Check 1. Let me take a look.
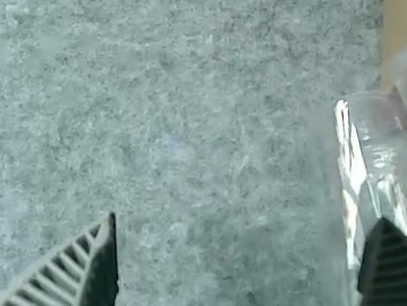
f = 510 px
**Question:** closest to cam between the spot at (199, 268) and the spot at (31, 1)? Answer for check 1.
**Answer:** The spot at (199, 268)

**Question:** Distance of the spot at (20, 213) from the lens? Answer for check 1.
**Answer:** 23.7 cm

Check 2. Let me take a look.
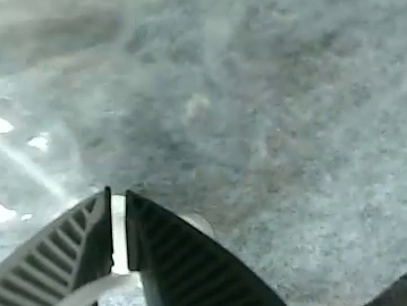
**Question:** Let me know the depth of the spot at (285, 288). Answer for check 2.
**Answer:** 22.6 cm

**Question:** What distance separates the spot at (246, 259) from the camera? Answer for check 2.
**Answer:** 21.0 cm

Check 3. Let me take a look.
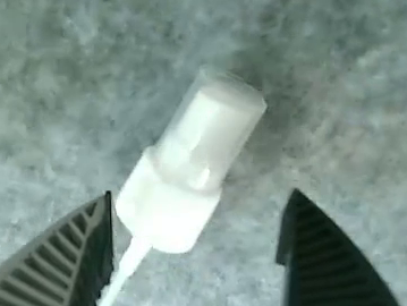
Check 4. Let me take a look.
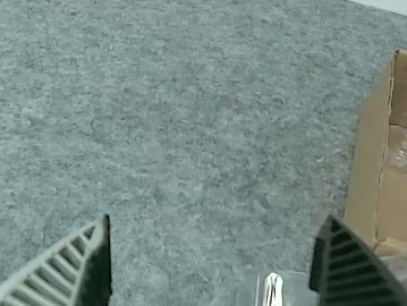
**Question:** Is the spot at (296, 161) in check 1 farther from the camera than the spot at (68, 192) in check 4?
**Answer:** Nope

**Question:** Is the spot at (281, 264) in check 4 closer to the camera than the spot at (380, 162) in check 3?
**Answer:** Nope

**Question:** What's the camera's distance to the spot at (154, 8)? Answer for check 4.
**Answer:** 44.7 cm

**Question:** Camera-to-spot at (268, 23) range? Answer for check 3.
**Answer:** 13.1 cm

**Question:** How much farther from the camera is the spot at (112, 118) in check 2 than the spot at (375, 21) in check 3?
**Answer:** 2.6 cm

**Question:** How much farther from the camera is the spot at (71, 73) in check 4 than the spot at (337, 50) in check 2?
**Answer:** 22.0 cm

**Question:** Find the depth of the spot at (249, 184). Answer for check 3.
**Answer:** 15.1 cm

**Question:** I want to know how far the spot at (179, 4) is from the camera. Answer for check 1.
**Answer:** 28.3 cm

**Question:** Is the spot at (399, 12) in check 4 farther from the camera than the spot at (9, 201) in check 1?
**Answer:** Yep

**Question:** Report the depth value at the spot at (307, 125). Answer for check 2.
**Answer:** 16.7 cm

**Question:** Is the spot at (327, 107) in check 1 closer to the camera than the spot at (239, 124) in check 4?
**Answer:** Yep

